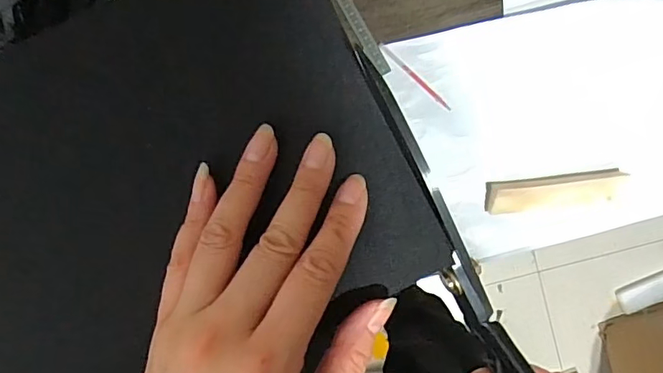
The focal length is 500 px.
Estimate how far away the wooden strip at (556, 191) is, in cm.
55.0
